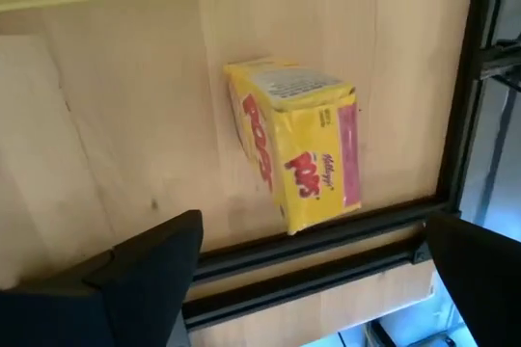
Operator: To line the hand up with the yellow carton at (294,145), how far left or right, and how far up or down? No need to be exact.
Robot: Left: 0.01 m; up: 0.02 m
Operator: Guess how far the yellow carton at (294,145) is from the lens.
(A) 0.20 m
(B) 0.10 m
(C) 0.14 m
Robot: C
